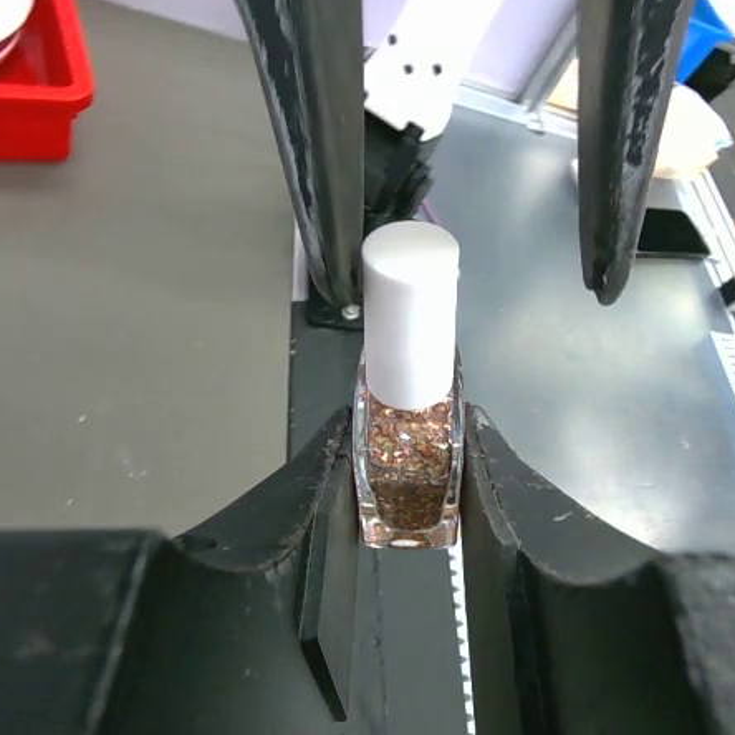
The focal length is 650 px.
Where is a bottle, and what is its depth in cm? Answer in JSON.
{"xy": [409, 391], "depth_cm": 11.2}
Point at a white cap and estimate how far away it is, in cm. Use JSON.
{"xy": [409, 255], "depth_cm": 9.9}
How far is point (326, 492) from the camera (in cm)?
9.7
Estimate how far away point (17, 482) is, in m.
0.38
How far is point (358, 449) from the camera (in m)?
0.12
